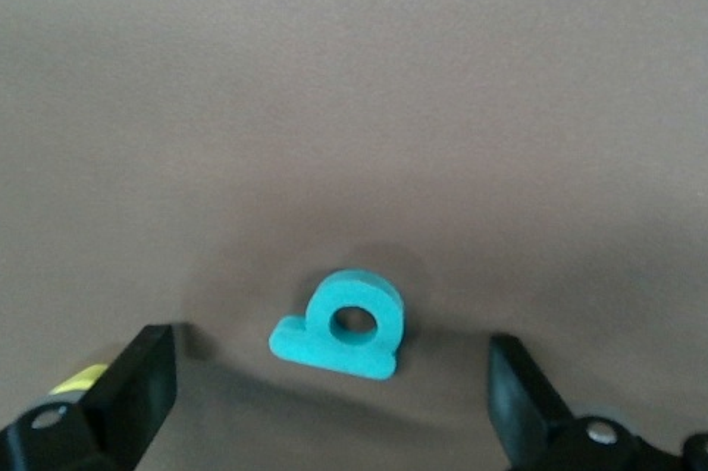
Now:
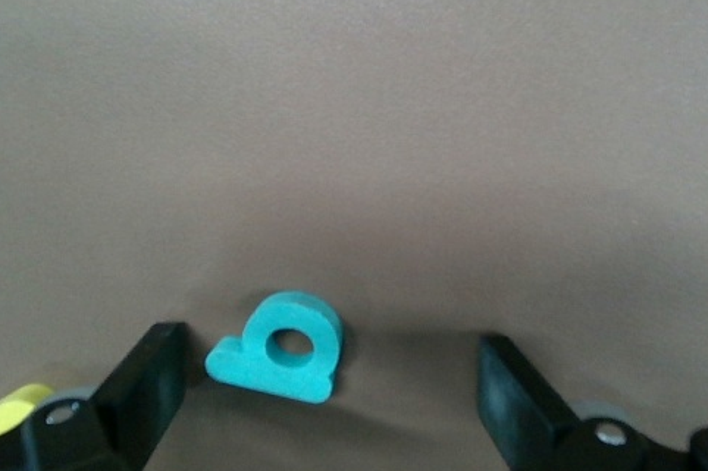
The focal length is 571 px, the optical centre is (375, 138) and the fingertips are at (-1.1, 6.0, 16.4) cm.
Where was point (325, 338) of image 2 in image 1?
[389, 315]
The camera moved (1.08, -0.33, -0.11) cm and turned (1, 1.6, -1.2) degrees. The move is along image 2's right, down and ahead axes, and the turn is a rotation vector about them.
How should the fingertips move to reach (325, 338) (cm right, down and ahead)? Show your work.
In image 1: (389, 315)
Lens distortion: small
Without the rotation = (389, 315) rotated by (-1, -1.6, 1.2) degrees = (369, 326)
Parallax in x = 369 - 325 = 44 px
Pixels from centre = 369 - 375 = -6 px
Depth = (focal length · move right - pixels from centre · move ahead) / parallax = (571 · 1.08 - (-6) · (-0.11)) / 44 = (616.68 - 0.66) / 44 = 616.02 / 44 = 14.0 cm
Right of the camera = (x - centre x) · depth / focal length = (325 - 375) · 14.0 / 571 = -1.2 cm
Down from the camera = (y - centre y) · depth / focal length = (338 - 138) · 14.0 / 571 = 4.9 cm
From the fingertips = (right, down, depth) - fingertips = (-1.2, 4.9, 14.0) - (-1.1, 6.0, 16.4) = (-0.1, -1.1, -2.4) cm
Between the fingers? maybe
